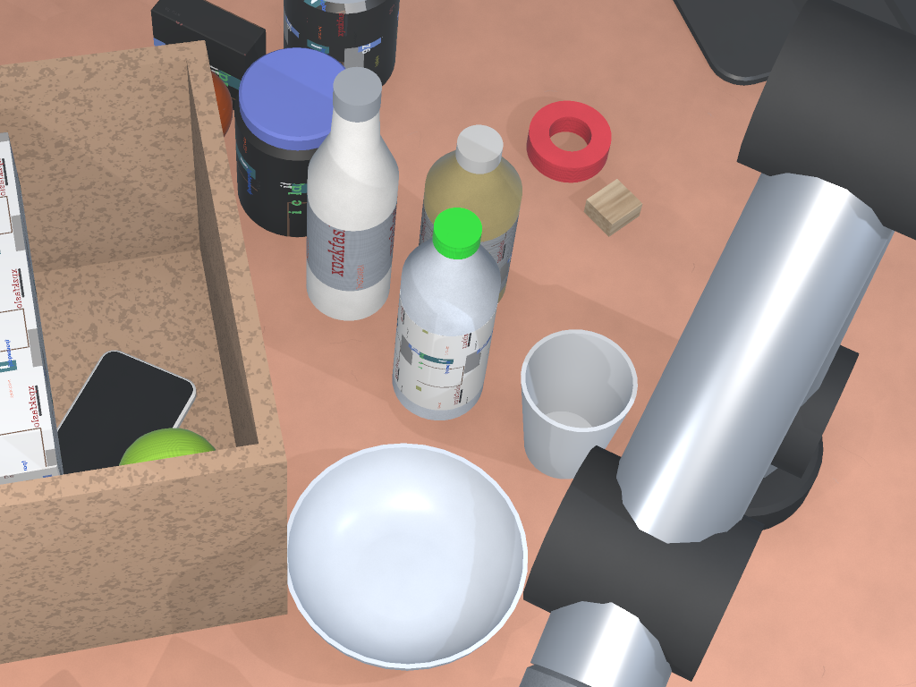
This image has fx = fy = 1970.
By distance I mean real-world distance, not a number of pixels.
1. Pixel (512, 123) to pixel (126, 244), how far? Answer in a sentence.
The real-world distance between pixel (512, 123) and pixel (126, 244) is approximately 0.31 metres.
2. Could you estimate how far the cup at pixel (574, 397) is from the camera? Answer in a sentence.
The distance from the camera to the cup at pixel (574, 397) is 1.35 metres.
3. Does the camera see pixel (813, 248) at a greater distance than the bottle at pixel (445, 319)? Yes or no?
No
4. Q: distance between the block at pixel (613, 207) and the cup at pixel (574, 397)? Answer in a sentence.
Between the block at pixel (613, 207) and the cup at pixel (574, 397), the distance is 0.17 metres.
